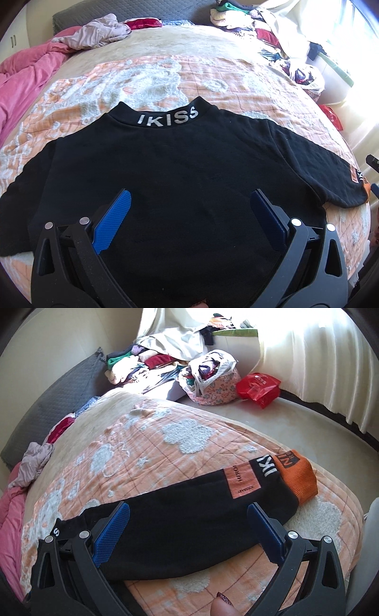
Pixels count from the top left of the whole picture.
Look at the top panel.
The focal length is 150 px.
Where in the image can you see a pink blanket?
(21, 76)

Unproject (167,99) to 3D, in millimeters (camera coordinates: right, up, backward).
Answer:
(-41, 97, -262)

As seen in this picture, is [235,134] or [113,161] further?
[235,134]

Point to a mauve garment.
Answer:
[100,31]

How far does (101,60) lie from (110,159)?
0.542 meters

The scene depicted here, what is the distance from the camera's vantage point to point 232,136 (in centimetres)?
20.8

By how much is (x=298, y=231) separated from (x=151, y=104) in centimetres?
26.7

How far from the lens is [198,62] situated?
0.401 metres

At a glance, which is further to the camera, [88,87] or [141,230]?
[88,87]

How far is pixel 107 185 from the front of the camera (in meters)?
0.148

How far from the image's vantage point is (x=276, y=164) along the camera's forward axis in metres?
0.184

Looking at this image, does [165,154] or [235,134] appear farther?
[235,134]

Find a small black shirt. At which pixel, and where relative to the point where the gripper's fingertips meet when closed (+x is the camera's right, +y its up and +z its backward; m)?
[170, 166], offset (-0.021, 0.017, -0.040)

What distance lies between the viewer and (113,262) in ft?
0.324

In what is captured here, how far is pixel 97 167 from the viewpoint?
6.11 inches

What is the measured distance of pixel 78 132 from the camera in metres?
0.179

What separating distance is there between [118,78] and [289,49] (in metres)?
1.732

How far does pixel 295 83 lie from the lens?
0.405 metres

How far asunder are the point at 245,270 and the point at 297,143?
0.745 ft

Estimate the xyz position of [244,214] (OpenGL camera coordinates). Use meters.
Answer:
(0.063, -0.072, -0.146)
